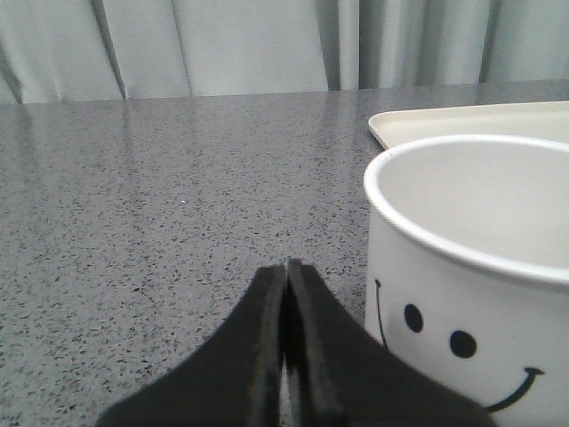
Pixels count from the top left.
- From where this photo was taken, how far away is the surface at <107, 159>, in cm? Just the number.
= 39.2
- From where this photo was taken, how far away is the mug @ <471, 294>, in cm? Just the number.
= 10.7
- From where this photo was taken, how far away is the surface at <81, 40>, in cm? Just the number.
= 53.3
- From where this photo was taken, how far away is the surface at <382, 186>, in cm? Just the number.
= 15.1
- From where this photo was taken, how far away is the surface at <74, 156>, in cm? Just the number.
= 40.3
- From where this photo was taken, how far away is the surface at <481, 224>, in cm? Just the number.
= 18.7
- From where this photo was taken, how far away is the surface at <91, 314>, in cm? Just the number.
= 21.5
- how far away is the surface at <53, 288> from the camera in this shot
Use cm. Just the number.
= 23.3
